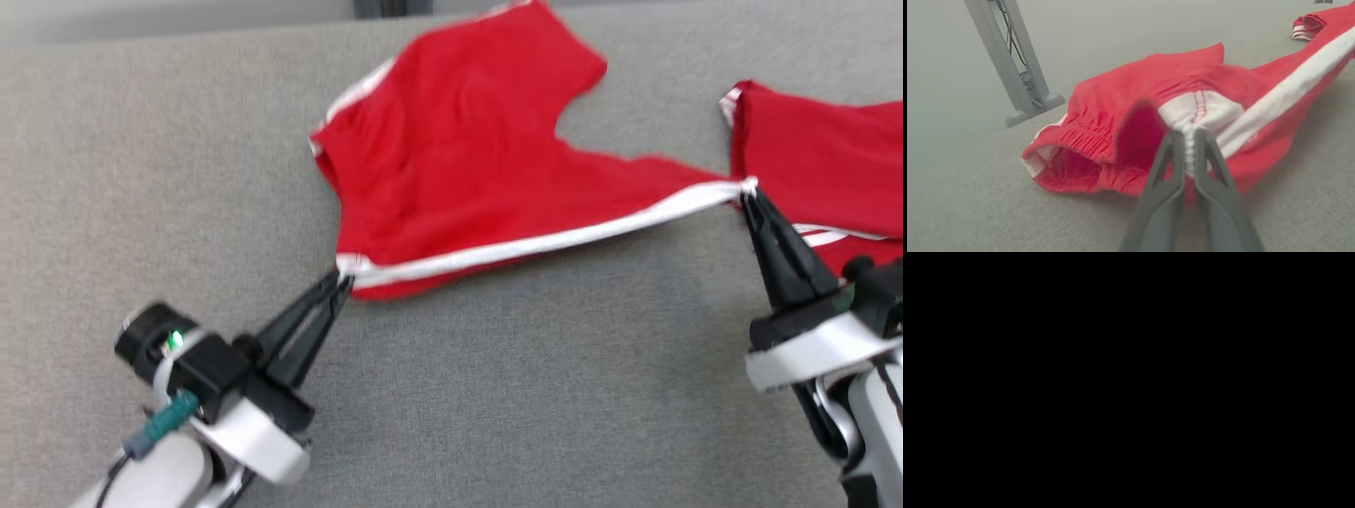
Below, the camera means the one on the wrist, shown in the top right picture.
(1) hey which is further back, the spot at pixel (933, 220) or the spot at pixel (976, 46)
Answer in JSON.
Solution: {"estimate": "spot at pixel (976, 46)"}
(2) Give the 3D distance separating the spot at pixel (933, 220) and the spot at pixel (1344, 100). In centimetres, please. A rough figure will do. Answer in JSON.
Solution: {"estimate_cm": 38}
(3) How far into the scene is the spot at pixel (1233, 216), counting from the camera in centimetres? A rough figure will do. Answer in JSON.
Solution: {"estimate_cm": 7}
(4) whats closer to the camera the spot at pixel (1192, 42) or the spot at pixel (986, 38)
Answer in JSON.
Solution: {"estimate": "spot at pixel (986, 38)"}
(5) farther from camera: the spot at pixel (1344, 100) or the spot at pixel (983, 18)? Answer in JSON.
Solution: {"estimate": "spot at pixel (983, 18)"}
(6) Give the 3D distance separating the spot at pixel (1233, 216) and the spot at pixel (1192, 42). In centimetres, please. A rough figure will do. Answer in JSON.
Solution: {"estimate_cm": 79}
